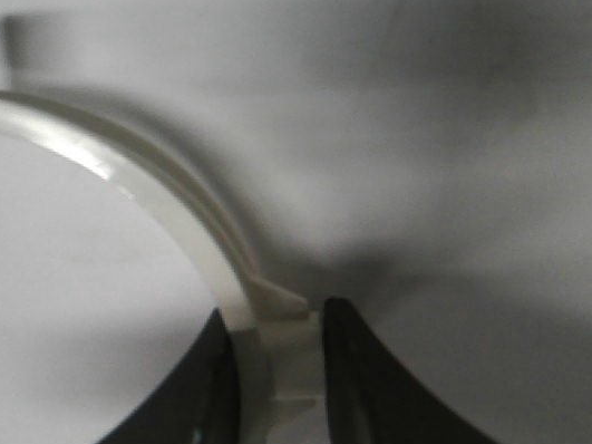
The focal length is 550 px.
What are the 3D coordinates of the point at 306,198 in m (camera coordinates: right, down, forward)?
(0.002, -0.006, 0.126)

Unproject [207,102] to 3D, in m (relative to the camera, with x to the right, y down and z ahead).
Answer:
(-0.020, -0.027, 0.122)

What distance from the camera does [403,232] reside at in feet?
0.415

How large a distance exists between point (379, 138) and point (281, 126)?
0.072 feet

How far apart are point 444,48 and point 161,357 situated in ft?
0.319

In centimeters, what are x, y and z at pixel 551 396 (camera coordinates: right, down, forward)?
(5.9, 4.1, 13.3)

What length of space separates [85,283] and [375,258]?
0.228 ft

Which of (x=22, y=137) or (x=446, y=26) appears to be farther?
(x=446, y=26)

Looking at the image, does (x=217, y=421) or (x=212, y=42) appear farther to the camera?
(x=212, y=42)

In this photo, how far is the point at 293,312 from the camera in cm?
10.4

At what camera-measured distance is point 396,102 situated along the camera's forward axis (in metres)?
0.120

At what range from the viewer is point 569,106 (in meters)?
0.119

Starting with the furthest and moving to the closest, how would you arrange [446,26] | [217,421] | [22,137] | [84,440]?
1. [84,440]
2. [446,26]
3. [22,137]
4. [217,421]

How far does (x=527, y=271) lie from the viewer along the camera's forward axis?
0.417 feet

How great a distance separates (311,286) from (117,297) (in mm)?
47

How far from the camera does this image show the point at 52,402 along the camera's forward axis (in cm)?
14.0

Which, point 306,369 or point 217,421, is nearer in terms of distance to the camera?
point 217,421

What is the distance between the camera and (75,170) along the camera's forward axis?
126mm

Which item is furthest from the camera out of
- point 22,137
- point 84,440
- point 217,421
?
point 84,440

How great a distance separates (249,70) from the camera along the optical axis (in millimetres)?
120

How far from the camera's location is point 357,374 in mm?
85

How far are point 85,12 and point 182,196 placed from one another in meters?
0.053

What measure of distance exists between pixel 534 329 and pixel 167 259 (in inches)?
3.40
